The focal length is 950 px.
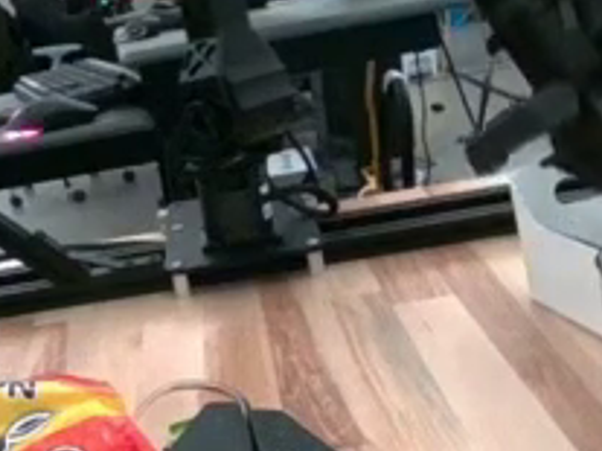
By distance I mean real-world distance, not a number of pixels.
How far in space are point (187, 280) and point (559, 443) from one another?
356mm

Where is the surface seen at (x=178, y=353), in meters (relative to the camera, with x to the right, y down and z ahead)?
(-0.084, 0.087, 0.635)

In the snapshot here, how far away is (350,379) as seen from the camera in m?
0.56

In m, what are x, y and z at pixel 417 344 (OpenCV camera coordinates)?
(0.070, 0.075, 0.601)

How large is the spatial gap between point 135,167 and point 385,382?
29.78 inches

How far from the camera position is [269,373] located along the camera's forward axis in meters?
0.59

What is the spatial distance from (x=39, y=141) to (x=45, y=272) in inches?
20.24

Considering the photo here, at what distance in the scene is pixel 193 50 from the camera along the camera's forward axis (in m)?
0.73

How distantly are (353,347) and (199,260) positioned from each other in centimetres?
18.6

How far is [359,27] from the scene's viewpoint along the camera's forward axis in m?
1.26

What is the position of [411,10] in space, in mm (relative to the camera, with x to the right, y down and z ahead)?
(135, -275, 1273)

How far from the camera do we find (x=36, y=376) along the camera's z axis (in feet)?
2.05

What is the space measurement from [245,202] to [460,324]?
0.21 m

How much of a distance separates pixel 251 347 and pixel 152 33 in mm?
965

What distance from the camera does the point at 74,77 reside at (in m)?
1.47

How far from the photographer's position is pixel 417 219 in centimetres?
82.6

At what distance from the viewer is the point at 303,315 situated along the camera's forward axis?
0.67 metres

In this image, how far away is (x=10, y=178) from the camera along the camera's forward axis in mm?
1230
